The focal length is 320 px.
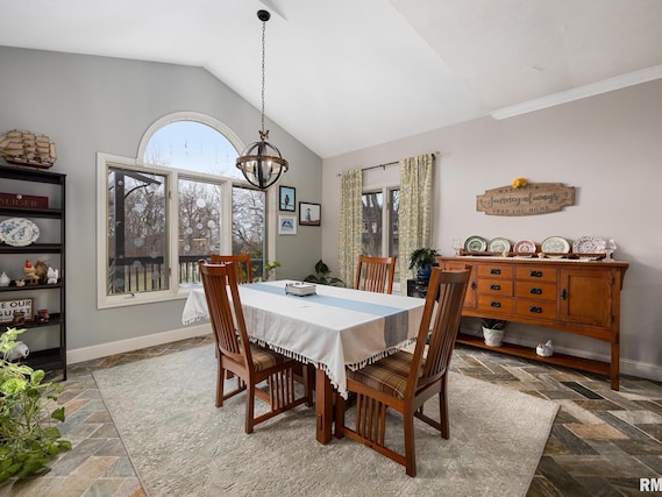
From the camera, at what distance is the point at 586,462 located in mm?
1820

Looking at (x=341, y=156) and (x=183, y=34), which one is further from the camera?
(x=341, y=156)

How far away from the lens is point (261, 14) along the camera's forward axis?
3.11 m

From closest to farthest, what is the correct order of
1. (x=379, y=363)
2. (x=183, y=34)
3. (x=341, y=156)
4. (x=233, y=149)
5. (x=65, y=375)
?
(x=379, y=363) → (x=65, y=375) → (x=183, y=34) → (x=233, y=149) → (x=341, y=156)

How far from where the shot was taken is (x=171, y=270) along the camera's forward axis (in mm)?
3912

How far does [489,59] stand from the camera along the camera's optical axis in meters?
2.92

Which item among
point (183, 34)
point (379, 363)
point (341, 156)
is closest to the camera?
point (379, 363)

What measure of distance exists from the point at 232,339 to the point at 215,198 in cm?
284

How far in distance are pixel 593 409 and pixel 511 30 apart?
2.94 m

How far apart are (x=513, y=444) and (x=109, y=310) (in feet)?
12.5

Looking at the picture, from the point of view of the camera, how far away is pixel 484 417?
228 cm

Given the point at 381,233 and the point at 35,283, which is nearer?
the point at 35,283

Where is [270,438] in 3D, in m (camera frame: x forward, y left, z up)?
(2.00, 0.38, -1.18)

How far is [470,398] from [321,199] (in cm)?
394

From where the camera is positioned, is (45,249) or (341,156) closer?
(45,249)

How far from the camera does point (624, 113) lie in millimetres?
3018

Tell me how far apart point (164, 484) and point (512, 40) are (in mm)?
3867

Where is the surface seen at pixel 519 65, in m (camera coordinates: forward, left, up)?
(2.95, -1.70, 1.65)

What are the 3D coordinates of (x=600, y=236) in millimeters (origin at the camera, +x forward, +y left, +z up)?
(3141, -2567, 112)

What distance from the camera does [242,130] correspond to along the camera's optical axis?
4.56 m

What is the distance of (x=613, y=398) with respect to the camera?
8.44 ft

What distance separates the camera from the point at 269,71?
13.1 ft

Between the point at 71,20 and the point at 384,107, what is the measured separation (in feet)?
10.6
